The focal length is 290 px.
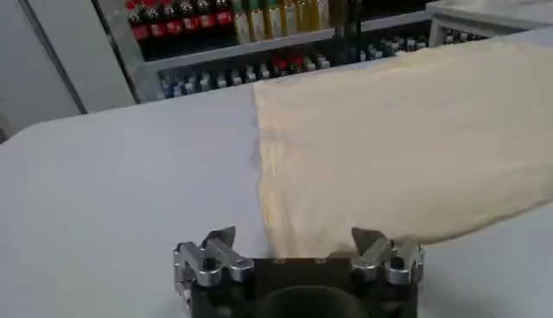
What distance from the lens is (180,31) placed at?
3.976 feet

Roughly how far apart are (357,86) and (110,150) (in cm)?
42.6

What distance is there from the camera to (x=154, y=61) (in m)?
1.243

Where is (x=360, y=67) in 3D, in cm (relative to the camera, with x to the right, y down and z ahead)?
(17.1, -19.5, 58.4)

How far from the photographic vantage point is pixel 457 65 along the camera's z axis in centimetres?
53.6

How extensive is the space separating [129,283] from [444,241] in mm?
263

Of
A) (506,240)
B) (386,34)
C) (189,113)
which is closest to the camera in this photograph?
(506,240)

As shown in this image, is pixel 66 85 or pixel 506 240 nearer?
pixel 506 240

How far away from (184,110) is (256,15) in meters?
0.880

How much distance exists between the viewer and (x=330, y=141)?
37.4 centimetres

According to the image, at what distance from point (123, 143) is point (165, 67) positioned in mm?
932

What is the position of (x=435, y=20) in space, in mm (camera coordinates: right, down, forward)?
(621, -561, 1113)

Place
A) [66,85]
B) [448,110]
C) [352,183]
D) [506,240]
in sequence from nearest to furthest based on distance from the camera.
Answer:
[506,240], [352,183], [448,110], [66,85]

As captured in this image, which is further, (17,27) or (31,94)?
(31,94)

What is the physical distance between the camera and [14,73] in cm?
174.5

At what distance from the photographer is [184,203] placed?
1.024ft

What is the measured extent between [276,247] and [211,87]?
1.251 metres

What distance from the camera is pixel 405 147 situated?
34.0 cm

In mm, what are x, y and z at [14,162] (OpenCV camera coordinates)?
(-419, -1, 451)

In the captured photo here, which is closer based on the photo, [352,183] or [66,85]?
[352,183]

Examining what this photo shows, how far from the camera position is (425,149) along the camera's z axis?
0.331 m

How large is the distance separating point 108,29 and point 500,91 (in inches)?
49.30

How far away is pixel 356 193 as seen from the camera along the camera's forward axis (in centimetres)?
28.8
